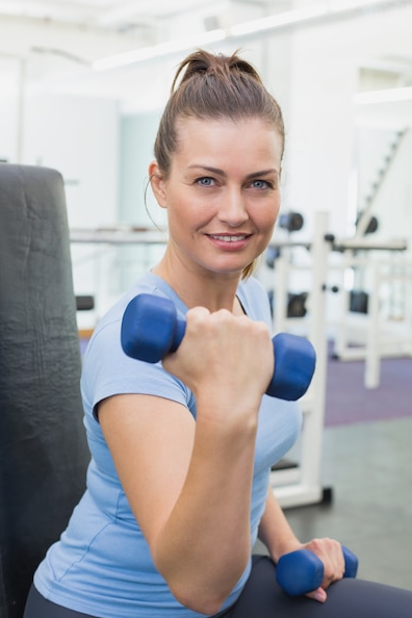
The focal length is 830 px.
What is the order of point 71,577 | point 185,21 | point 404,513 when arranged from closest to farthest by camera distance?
1. point 71,577
2. point 404,513
3. point 185,21

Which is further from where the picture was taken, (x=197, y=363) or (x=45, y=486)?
(x=45, y=486)

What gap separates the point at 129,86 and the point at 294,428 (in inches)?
353

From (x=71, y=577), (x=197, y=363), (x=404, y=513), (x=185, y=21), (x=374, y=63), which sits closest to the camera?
(x=197, y=363)

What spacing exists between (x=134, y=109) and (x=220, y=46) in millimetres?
2142

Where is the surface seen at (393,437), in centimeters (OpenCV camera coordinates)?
(95, 65, 419)

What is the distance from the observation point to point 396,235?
694cm

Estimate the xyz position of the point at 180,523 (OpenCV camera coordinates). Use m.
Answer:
(-0.02, 0.18, 0.69)

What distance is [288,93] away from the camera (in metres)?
7.72

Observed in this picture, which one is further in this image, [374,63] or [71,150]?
[71,150]

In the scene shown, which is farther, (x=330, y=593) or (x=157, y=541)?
(x=330, y=593)

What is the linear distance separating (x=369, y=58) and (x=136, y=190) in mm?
3678

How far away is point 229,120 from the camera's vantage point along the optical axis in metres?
0.95

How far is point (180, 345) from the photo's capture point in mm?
644

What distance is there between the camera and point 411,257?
6.84 metres

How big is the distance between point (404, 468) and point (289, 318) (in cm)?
235

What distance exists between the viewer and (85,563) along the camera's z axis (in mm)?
977

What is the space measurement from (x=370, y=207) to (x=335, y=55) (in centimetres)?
136

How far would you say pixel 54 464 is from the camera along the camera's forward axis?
3.59ft

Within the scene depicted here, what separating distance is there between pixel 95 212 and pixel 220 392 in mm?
8940

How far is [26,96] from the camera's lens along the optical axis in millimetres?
9082

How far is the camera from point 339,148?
722cm

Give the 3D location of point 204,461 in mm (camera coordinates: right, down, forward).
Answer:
(-1, 123, 669)
